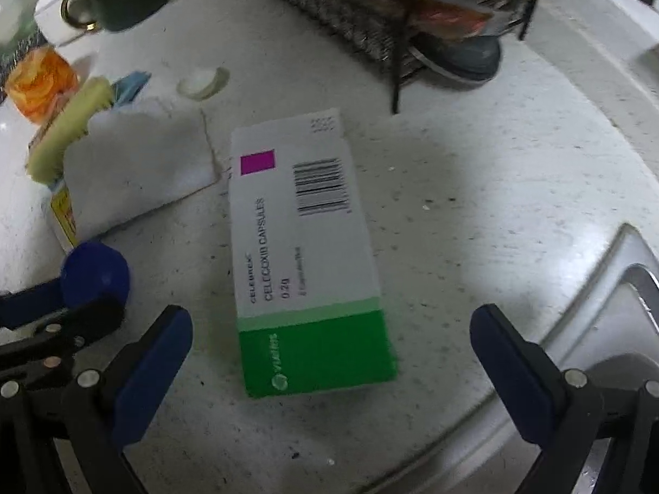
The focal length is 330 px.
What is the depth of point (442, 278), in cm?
13.6
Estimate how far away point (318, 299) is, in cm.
13.3
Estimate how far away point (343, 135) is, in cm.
16.4
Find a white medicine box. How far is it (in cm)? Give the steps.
Location: (303, 242)
Endpoints: (233, 267), (370, 243)
Size in pixels = sqrt((370 - 233)**2 + (267 - 243)**2) = 139 px
Actual size ~ 6.3 cm
Depth = focal length * actual size / size in pixels = 330 * 6.3 / 139 = 15.0 cm
